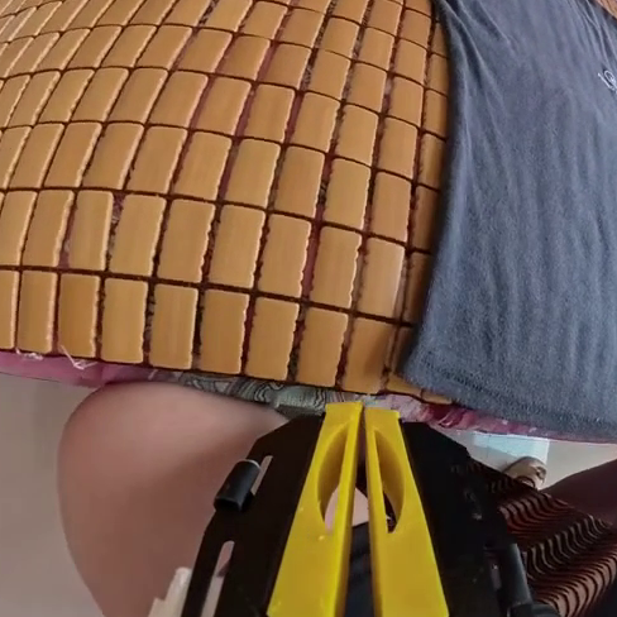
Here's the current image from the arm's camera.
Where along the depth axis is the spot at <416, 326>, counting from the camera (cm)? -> 21.0 centimeters
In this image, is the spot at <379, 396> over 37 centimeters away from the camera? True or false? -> false
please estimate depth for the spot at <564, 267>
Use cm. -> 24.7 centimeters
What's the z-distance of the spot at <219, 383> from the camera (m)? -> 0.210 meters
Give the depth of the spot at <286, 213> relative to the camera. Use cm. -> 20.7 centimeters
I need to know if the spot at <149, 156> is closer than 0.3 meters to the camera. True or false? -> true
